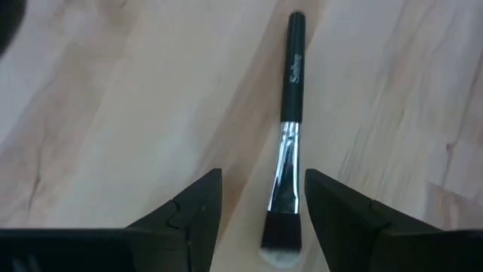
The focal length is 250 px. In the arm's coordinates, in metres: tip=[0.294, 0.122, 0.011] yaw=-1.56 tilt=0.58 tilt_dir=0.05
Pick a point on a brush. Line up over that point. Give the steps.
Brush: pixel (285, 151)
Going straight down, the gripper lands at: (263, 183)
Offset right in the image ≈ 0.012 m
Offset up in the image ≈ 0.018 m
Image right, in the arm's axes = (cos(yaw), sin(yaw)) = (cos(-1.56), sin(-1.56)) = (0.011, -1.000)
Image up, in the arm's axes = (-sin(yaw), cos(yaw)) = (1.000, 0.011)
Move = offset right · image right + offset up · image up = 0.012 · (0.011, -1.000) + 0.018 · (1.000, 0.011) = (0.018, -0.012) m
Target = tip + move = (0.294, 0.122) + (0.018, -0.012) = (0.312, 0.110) m
Distance to move = √(0.018² + (-0.012)²) = 0.022 m
Lined up before the move (within 0.02 m)? 0.022 ≥ 0.02, so no
